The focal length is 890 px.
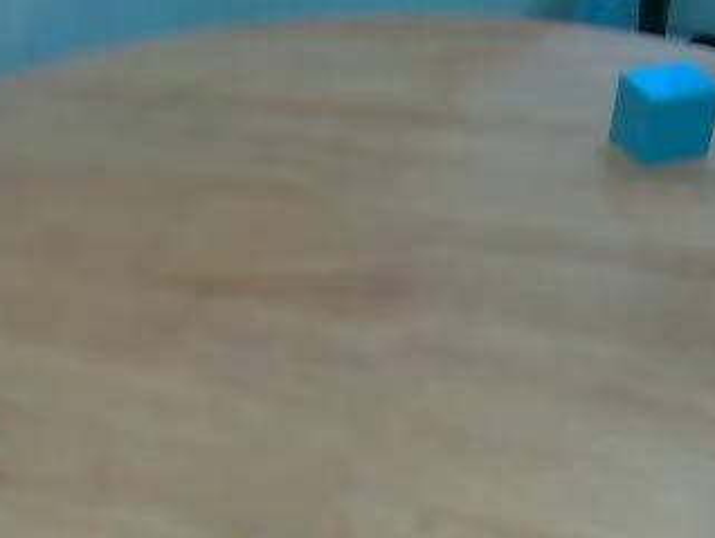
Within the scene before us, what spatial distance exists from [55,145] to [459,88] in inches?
8.27

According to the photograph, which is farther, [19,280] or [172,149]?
[172,149]

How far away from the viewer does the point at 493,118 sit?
44.9cm

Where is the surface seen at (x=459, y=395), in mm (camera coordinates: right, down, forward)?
(32, 40, 283)

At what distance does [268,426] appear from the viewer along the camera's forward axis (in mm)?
272

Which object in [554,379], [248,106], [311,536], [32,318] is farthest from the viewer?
[248,106]

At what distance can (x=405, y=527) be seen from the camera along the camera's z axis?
0.778 feet

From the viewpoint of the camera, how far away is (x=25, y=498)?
245mm

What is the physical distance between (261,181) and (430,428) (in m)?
0.176

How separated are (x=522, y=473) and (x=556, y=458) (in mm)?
12

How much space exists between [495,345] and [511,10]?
972mm

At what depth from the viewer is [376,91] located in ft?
1.583

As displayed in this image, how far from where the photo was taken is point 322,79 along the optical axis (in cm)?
50.1

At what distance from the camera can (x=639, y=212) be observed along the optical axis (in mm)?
372

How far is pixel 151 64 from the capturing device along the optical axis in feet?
1.764

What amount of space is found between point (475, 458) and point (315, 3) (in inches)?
25.58

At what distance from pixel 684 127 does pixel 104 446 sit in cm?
27.4

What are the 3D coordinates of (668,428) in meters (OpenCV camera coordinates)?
(0.090, 0.047, 0.269)

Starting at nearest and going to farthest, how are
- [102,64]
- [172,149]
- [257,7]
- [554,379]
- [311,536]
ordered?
1. [311,536]
2. [554,379]
3. [172,149]
4. [102,64]
5. [257,7]

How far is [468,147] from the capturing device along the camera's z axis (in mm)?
425

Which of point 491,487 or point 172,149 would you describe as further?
point 172,149

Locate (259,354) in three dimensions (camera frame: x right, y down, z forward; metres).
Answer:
(-0.034, 0.029, 0.302)

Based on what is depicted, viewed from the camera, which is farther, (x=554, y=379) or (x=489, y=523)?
(x=554, y=379)
